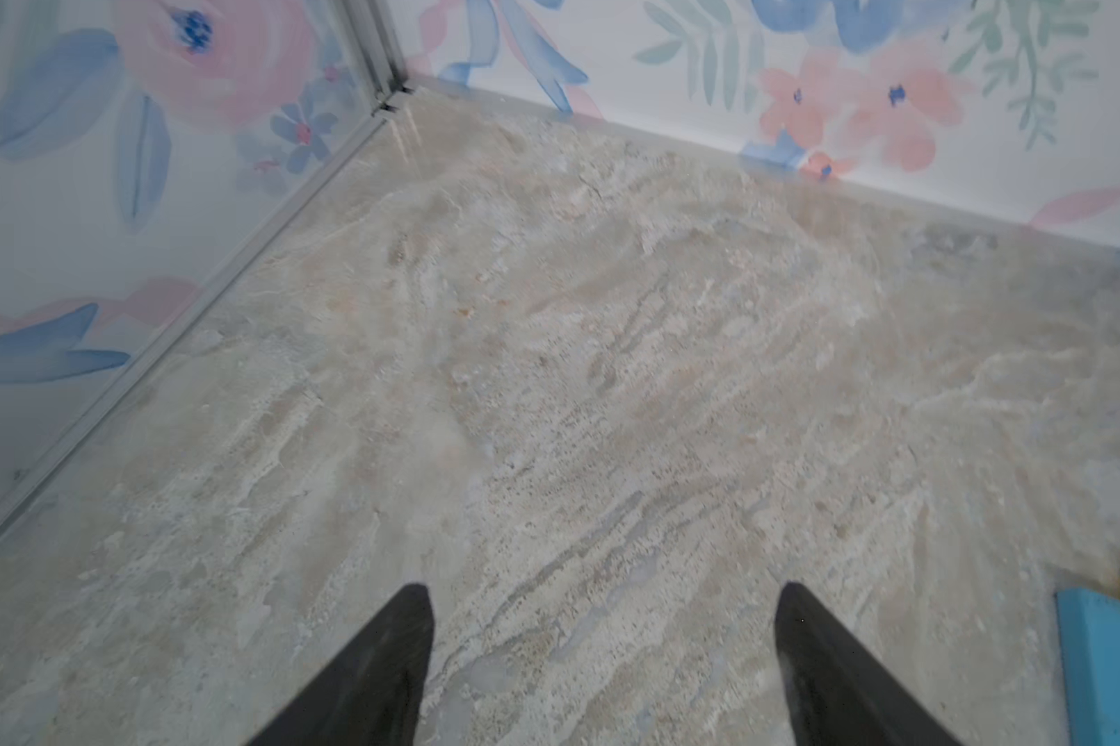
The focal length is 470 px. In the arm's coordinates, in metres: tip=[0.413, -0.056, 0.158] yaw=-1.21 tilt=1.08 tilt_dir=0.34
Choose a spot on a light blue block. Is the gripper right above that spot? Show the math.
Light blue block: pixel (1108, 646)
Where the gripper would land: (594, 648)
Gap right in the image: about 0.229 m
Gap up in the image: about 0.000 m
Image right, in the arm's axes = (cos(yaw), sin(yaw)) = (cos(-1.21), sin(-1.21)) = (0.353, -0.936)
Image up, in the arm's axes = (-sin(yaw), cos(yaw)) = (0.936, 0.353)
Move = gap right * image right + gap up * image up = 0.229 * (0.353, -0.936) + 0.000 * (0.936, 0.353) = (0.081, -0.214) m
Goal = tip + move = (0.413, -0.056) + (0.081, -0.214) = (0.494, -0.270) m
Length of the move = sqrt(0.081^2 + (-0.214)^2) = 0.229 m
Lined up (within 0.02 m)? 0.229 >= 0.02, so no
